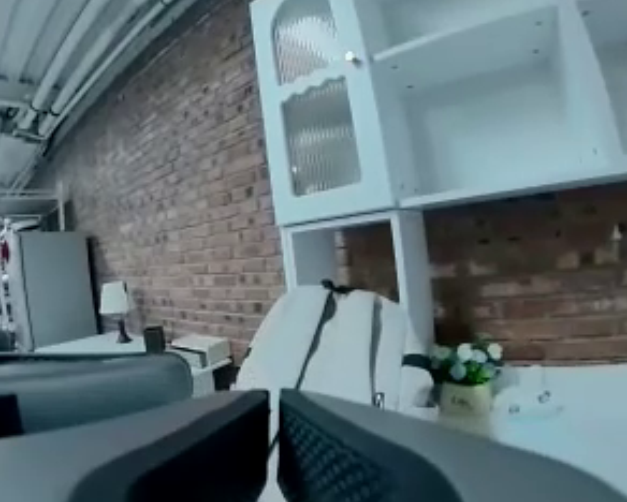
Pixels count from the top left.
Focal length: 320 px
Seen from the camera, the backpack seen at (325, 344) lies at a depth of 0.60 metres.
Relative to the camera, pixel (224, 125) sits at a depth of 1.30 metres.
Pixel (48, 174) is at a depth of 2.88 metres.
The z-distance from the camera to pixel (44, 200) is 2.38 metres.
